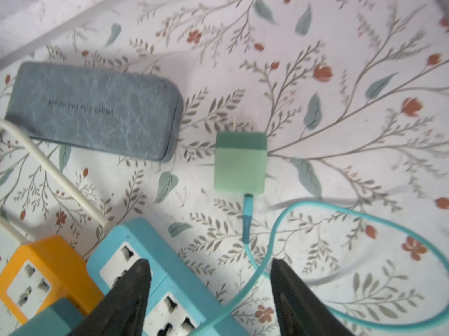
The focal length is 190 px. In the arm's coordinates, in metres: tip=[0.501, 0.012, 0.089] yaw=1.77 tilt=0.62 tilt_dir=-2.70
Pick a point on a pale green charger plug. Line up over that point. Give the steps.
Pale green charger plug: pixel (241, 148)
Going straight down, the gripper lands at: (225, 237)
Offset right in the picture: about 0.015 m
Offset up in the picture: about 0.069 m
Picture right, in the arm's axes = (cos(yaw), sin(yaw)) = (cos(1.77), sin(1.77)) = (-0.198, 0.980)
Picture up, in the arm's axes = (-sin(yaw), cos(yaw)) = (-0.980, -0.198)
Move = offset right * picture right + offset up * picture up = 0.015 * (-0.198, 0.980) + 0.069 * (-0.980, -0.198) = (-0.071, 0.001) m
Target = tip + move = (0.501, 0.012) + (-0.071, 0.001) = (0.430, 0.013) m
Length of the move = sqrt((-0.071)^2 + 0.001^2) = 0.071 m
Lined up to begin with (within 0.02 m)? 0.071 >= 0.02, so no
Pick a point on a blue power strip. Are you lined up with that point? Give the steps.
Blue power strip: pixel (174, 280)
Going straight down, the gripper lands at: (225, 237)
Offset right in the picture: about -0.038 m
Offset up in the picture: about -0.026 m
Picture right, in the arm's axes = (cos(yaw), sin(yaw)) = (cos(1.77), sin(1.77)) = (-0.198, 0.980)
Picture up, in the arm's axes = (-sin(yaw), cos(yaw)) = (-0.980, -0.198)
Move = offset right * picture right + offset up * picture up = -0.038 * (-0.198, 0.980) + (-0.026) * (-0.980, -0.198) = (0.033, -0.032) m
Target = tip + move = (0.501, 0.012) + (0.033, -0.032) = (0.534, -0.020) m
Length of the move = sqrt(0.033^2 + (-0.032)^2) = 0.046 m
Lined up (within 0.02 m)? 0.046 >= 0.02, so no
